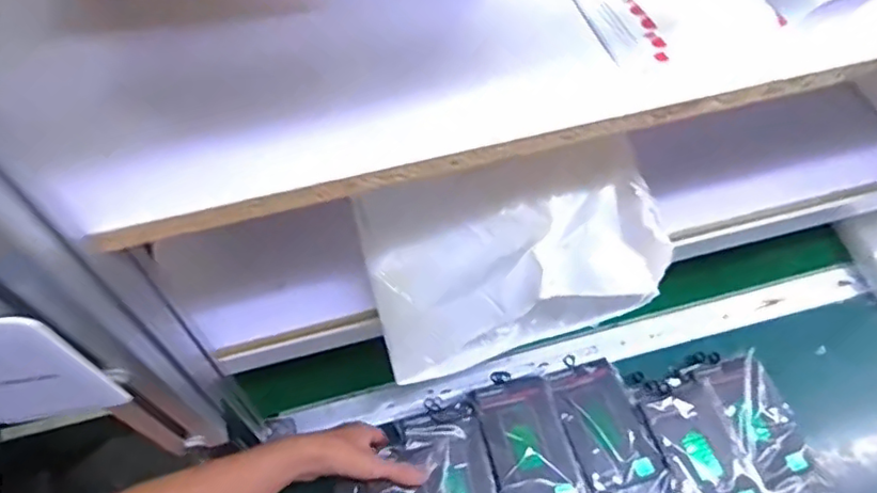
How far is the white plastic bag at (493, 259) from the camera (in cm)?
49.6
